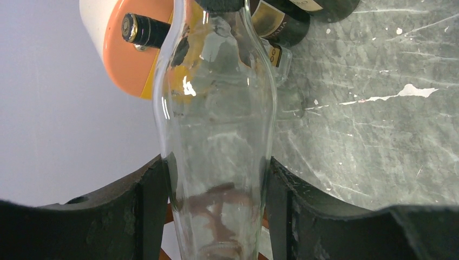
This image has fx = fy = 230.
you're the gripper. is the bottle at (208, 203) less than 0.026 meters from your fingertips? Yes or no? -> no
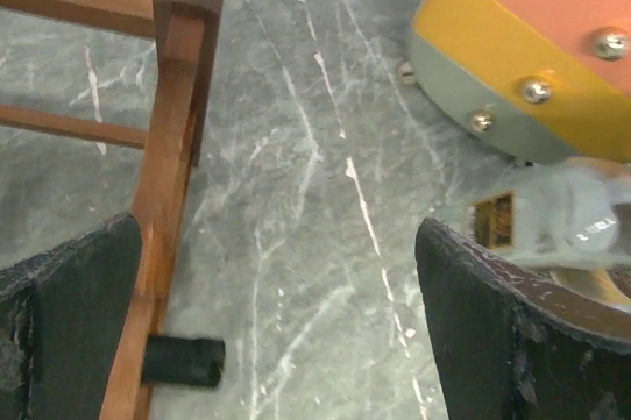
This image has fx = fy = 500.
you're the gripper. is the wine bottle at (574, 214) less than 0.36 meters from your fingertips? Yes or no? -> yes
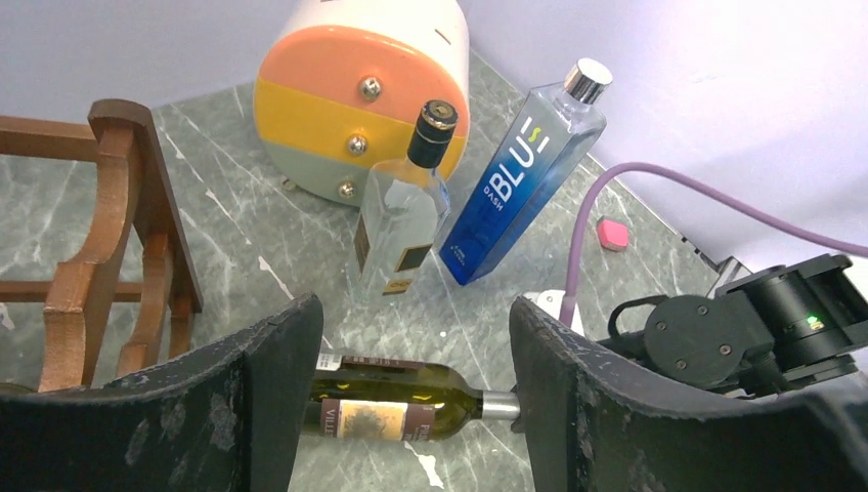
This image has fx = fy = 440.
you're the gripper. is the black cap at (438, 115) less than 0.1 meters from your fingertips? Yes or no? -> no
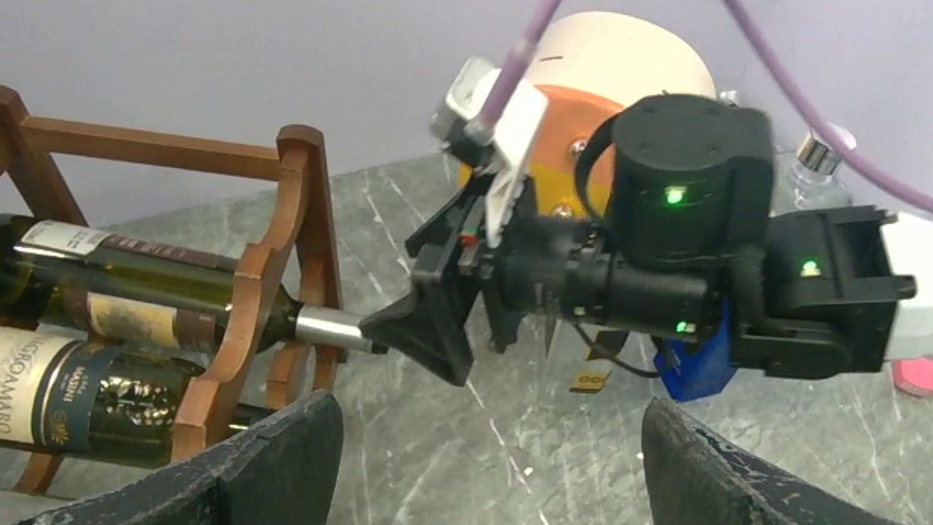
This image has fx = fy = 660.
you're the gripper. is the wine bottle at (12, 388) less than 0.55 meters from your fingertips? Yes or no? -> yes
